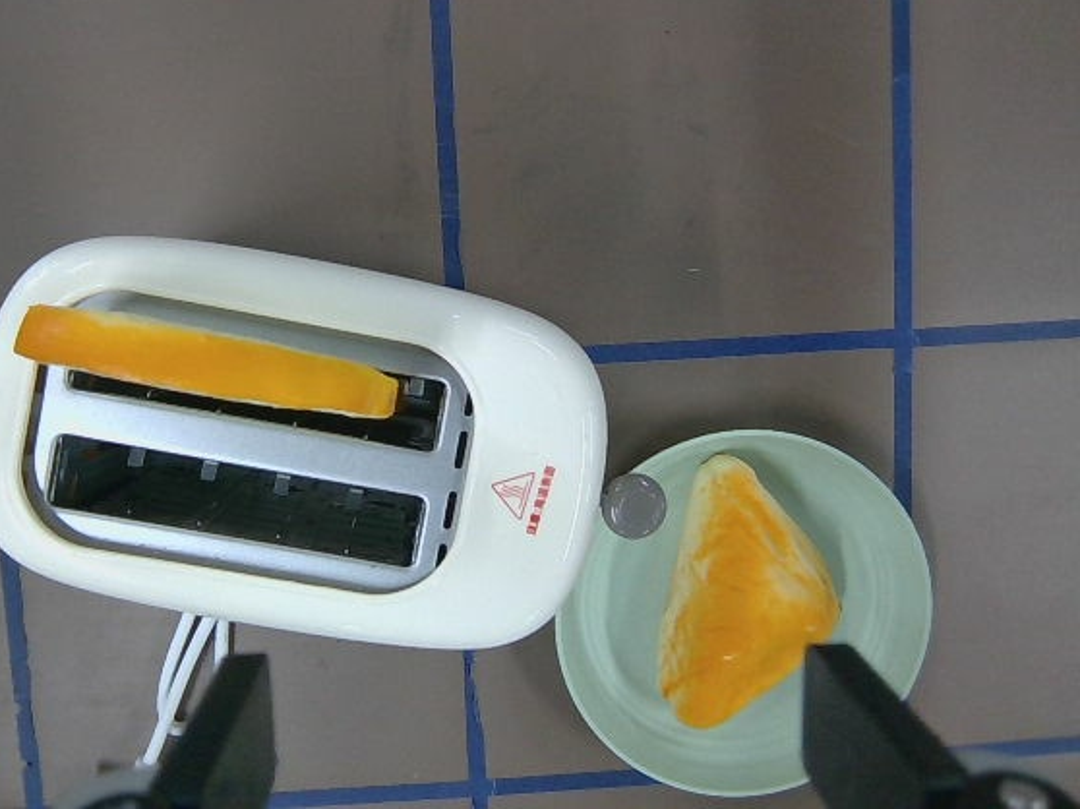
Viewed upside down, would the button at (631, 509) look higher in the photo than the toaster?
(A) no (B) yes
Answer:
(B)
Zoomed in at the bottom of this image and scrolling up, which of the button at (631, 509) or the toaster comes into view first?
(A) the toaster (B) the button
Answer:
(B)
